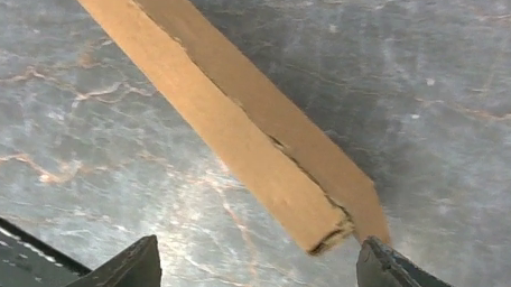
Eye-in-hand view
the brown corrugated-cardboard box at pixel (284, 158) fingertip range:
0.041 m.
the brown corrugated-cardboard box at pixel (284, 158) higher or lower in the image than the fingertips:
Higher.
